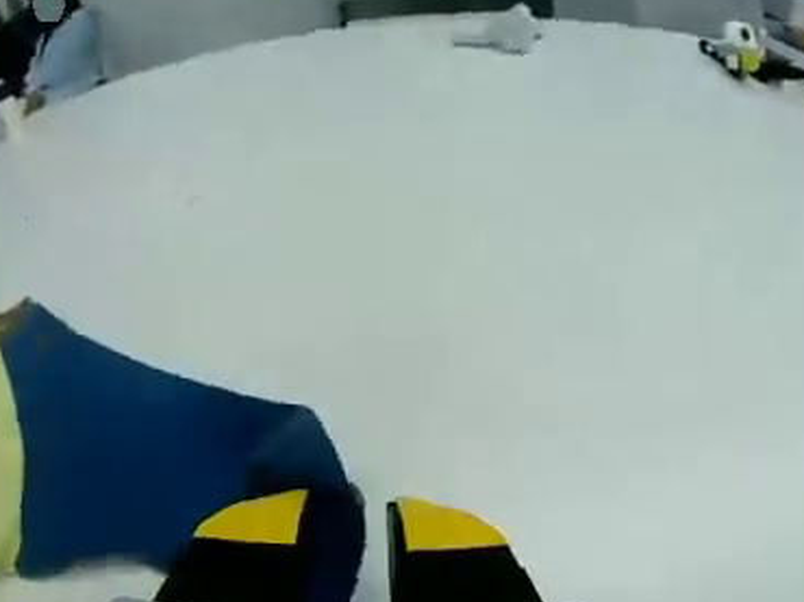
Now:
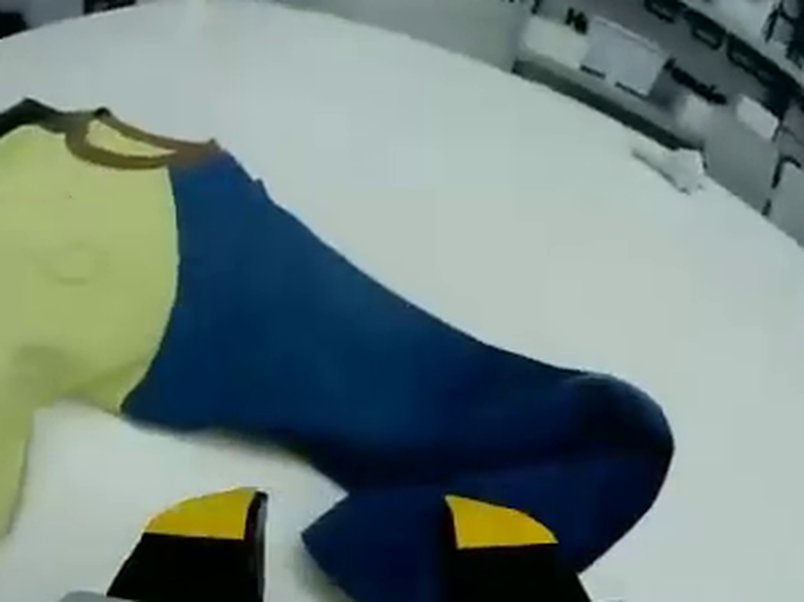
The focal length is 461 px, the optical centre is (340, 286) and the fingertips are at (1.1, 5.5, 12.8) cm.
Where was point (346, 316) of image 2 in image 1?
[157, 415]
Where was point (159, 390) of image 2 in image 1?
[35, 543]
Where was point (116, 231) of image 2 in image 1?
out of view
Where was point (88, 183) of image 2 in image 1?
out of view
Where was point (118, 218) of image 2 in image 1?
out of view
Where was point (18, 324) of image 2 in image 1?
out of view
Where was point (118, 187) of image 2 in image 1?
out of view
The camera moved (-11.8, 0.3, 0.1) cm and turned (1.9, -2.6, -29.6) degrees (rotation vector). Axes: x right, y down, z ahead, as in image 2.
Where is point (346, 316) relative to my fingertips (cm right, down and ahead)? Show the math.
Match in image 1: (157, 415)
Lens distortion: too large to triangulate
Depth ≈ 21.8 cm
Right of the camera = (x - centre x) × depth / focal length = (346 - 340) × 21.8 / 461 = 0.3 cm
Down from the camera = (y - centre y) × depth / focal length = (316 - 286) × 21.8 / 461 = 1.4 cm
From the fingertips = (right, down, depth) - fingertips = (0.3, 1.4, 21.8) - (1.1, 5.5, 12.8) = (-0.8, -4.1, 9.0) cm
Between the fingers? no
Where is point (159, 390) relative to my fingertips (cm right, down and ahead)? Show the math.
Match in image 1: (35, 543)
Lens distortion: too large to triangulate
Depth ≈ 16.9 cm
Right of the camera ≈ -7.1 cm
Down from the camera ≈ 4.1 cm
From the fingertips = (right, down, depth) - fingertips = (-7.1, 4.1, 16.9) - (1.1, 5.5, 12.8) = (-8.2, -1.4, 4.1) cm
Between the fingers? no
